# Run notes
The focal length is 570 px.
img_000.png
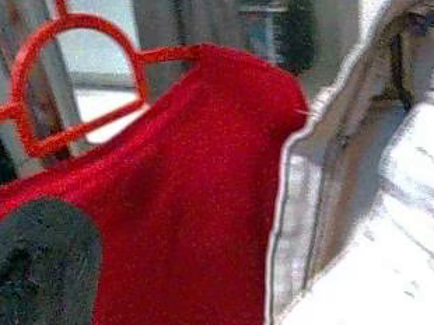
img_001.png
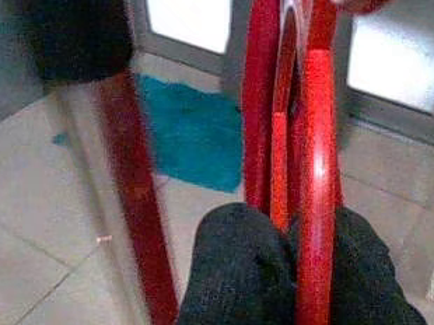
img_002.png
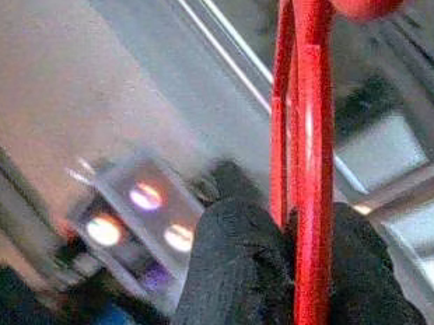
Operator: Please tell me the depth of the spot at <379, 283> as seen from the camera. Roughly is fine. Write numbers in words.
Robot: Seven centimetres
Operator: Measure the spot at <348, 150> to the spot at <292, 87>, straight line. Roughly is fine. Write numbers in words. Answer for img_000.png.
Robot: Eight centimetres
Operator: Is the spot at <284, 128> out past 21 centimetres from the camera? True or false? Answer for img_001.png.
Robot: False
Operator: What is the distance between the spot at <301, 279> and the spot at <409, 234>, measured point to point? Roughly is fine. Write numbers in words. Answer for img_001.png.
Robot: One hundred twelve centimetres
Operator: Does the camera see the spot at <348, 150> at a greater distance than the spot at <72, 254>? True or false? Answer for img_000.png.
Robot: True
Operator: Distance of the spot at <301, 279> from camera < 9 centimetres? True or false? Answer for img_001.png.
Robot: True
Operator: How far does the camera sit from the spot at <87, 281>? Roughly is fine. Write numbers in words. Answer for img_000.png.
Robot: Nine centimetres
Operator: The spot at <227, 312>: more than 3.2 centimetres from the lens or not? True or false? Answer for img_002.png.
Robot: True
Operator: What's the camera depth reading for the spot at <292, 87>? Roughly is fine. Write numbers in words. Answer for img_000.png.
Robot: Thirty-four centimetres
